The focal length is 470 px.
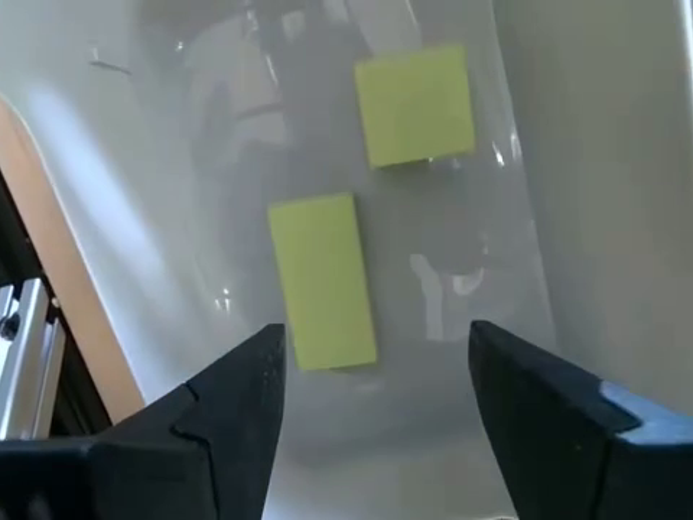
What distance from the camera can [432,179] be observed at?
0.569 ft

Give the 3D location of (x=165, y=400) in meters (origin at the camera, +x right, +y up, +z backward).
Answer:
(-0.027, -0.021, -0.068)

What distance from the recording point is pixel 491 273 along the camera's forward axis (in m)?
0.182

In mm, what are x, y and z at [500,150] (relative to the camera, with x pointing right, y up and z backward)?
(55, 39, -169)

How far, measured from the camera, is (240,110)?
6.74 inches

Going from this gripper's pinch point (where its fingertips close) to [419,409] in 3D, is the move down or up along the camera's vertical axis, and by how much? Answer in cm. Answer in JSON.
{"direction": "down", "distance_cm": 4.4}

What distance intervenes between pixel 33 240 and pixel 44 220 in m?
0.010

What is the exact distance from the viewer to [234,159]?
17.6cm

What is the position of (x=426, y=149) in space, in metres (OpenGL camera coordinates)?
(0.024, 0.034, -0.144)

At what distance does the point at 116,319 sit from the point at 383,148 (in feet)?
0.309

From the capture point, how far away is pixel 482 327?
10.4 cm

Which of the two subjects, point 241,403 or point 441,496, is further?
point 441,496

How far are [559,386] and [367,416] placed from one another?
0.455 feet

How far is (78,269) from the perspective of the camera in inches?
7.40

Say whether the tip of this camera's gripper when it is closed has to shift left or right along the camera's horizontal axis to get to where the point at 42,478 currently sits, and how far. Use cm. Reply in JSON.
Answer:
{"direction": "left", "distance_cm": 3.2}

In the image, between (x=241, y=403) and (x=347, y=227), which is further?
(x=347, y=227)

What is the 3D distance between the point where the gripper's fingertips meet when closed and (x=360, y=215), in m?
0.077

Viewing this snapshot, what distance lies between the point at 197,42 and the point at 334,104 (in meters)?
0.053

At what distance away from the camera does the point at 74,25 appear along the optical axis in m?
0.141

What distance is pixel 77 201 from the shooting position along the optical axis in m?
0.128

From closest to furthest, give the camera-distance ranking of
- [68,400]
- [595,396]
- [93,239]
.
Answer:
[595,396]
[93,239]
[68,400]

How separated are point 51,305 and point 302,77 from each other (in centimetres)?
13.8

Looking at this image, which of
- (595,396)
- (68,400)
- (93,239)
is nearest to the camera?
(595,396)

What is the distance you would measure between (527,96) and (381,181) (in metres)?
0.057

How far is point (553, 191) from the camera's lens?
6.50 inches

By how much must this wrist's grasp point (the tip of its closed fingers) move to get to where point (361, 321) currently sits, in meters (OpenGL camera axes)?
(-0.003, -0.004, -0.064)
